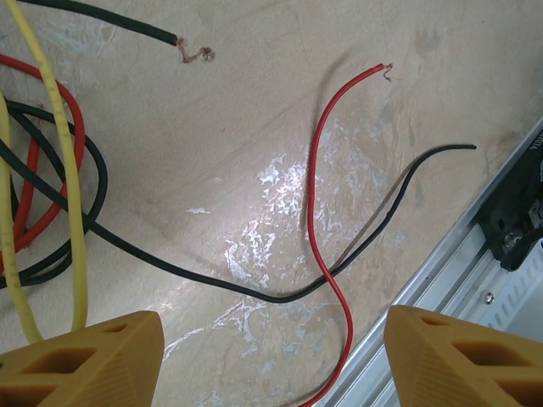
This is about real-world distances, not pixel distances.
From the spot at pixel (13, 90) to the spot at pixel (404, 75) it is 202 millimetres.
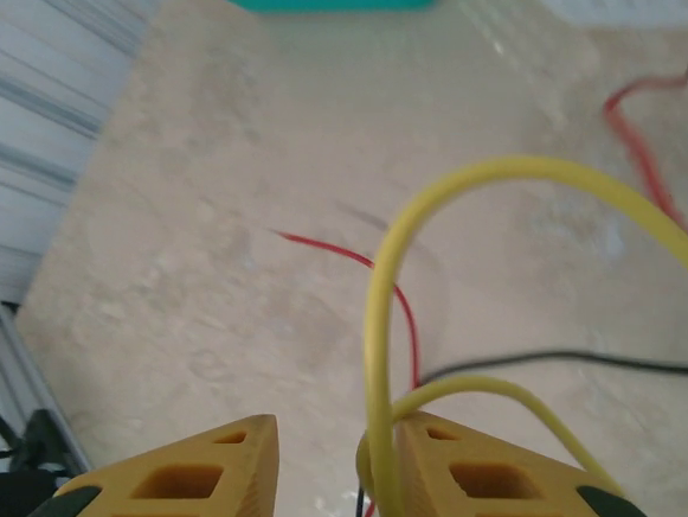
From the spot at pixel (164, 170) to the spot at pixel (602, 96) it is 355 millimetres.
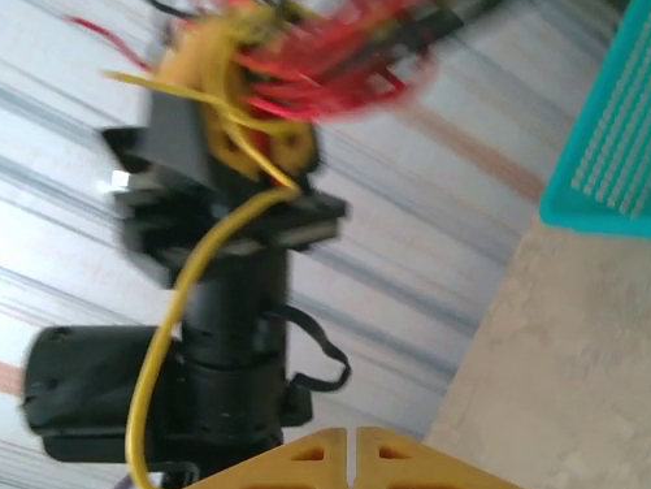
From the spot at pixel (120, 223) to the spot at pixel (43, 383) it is 90 millimetres.
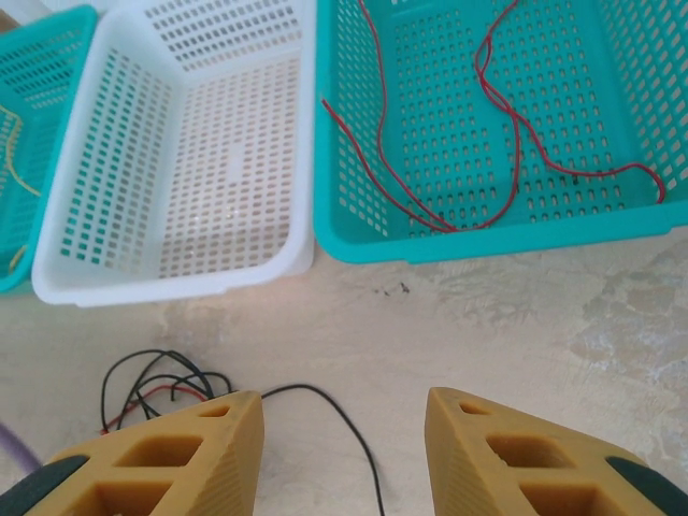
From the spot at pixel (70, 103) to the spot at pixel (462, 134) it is 399 millimetres.
